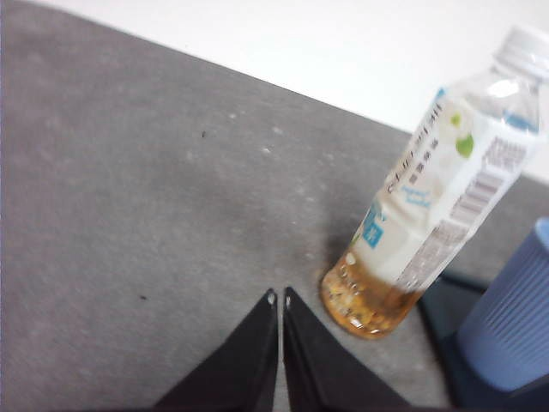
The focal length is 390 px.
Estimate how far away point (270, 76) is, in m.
0.692
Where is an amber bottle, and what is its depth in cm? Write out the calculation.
Location: (428, 194)
Endpoints: (404, 152), (488, 214)
Apparent span = √((488 − 404)² + (214 − 152)²) = 104 px
Physical span ≈ 6.2 cm
Distance from the camera = focal length × physical span / apparent span = 390 × 6.2 / 104 = 23.2 cm
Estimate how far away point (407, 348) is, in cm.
30.5
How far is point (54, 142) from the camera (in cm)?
34.8
